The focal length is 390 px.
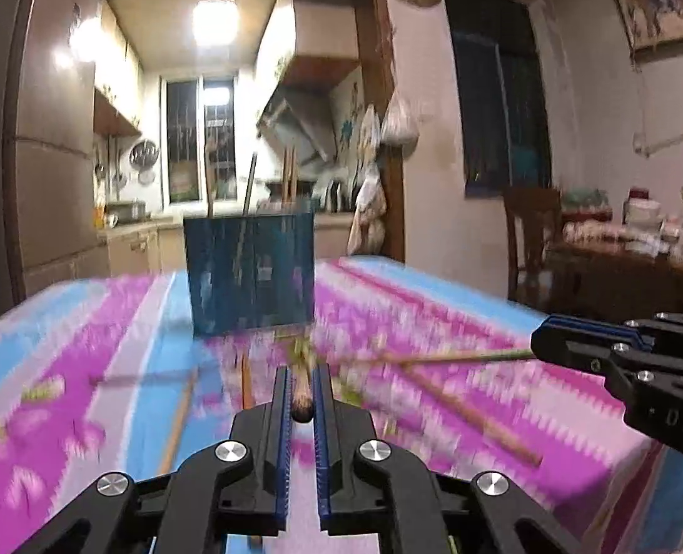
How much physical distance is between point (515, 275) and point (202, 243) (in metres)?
1.904

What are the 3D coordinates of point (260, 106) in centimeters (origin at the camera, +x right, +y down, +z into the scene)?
(-63.6, -139.9, 288.3)

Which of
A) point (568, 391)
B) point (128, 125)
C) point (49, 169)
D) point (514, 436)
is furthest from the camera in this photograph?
point (128, 125)

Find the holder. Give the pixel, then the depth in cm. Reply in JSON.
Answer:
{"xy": [247, 275], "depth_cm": 40.6}

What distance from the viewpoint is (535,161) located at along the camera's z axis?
2.127m

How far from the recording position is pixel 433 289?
620mm

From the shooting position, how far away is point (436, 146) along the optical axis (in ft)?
5.688

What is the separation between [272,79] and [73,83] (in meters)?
1.687

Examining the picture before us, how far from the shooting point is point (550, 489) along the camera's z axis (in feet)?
0.548

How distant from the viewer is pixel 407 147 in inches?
66.09

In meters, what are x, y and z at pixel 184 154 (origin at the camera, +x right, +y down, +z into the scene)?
(-1.523, -1.213, 3.425)

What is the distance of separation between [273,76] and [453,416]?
2575mm

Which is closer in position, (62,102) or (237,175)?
(62,102)

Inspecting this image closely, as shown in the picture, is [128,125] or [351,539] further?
[128,125]

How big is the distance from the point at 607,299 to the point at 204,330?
1.124 m

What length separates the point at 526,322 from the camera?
1.450ft

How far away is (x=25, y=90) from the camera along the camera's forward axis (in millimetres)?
660

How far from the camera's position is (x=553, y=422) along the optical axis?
0.231 meters
